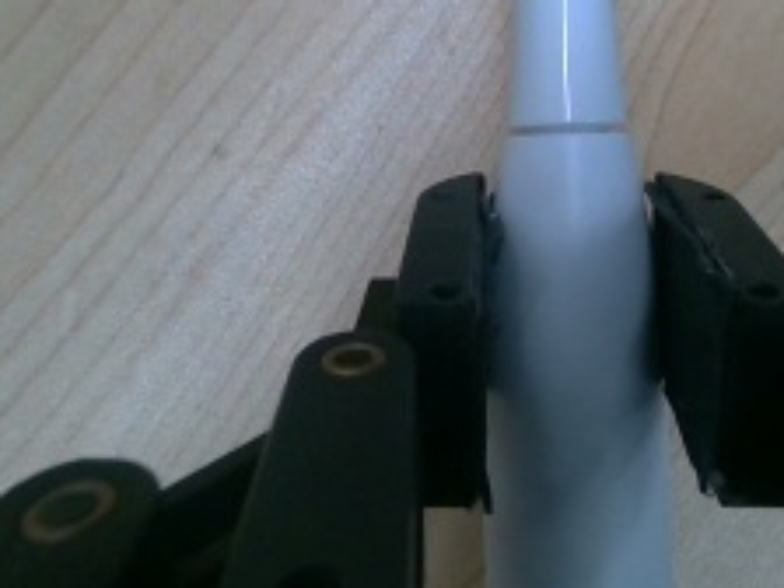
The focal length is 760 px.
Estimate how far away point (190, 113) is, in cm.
12.0
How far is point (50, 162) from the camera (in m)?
0.12
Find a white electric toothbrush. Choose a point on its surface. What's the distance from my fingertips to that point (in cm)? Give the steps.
Where the fingertips would meet: pixel (559, 239), depth ≈ 11.2 cm
White electric toothbrush: pixel (579, 481), depth ≈ 8.6 cm
Ahead = object depth - fingertip depth = 8.6 - 11.2 = -2.6 cm
Right of the fingertips ≈ 0.0 cm
Down from the fingertips ≈ 2.6 cm
Straight-line distance = √(ahead² + right² + down²) = √((-2.6)² + 0.0² + 2.6²) = 3.7 cm
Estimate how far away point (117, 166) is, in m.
0.12
